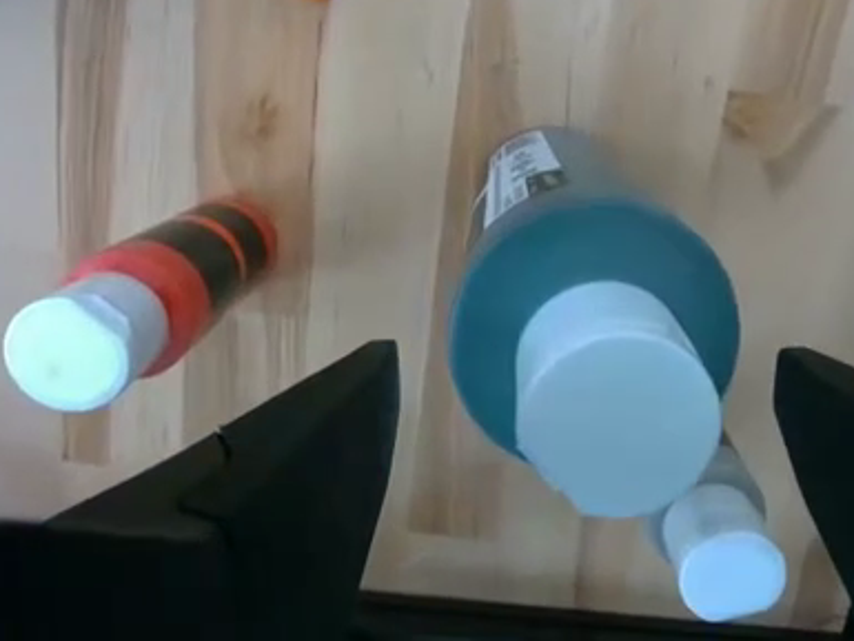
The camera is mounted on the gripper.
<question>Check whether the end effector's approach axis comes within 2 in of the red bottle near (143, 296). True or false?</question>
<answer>false</answer>
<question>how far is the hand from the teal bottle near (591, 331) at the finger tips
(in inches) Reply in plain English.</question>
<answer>Straight-line range from the fingertips to the teal bottle near (591, 331): 0.5 in.</answer>
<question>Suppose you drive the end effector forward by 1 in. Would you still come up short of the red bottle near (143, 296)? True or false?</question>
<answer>true</answer>
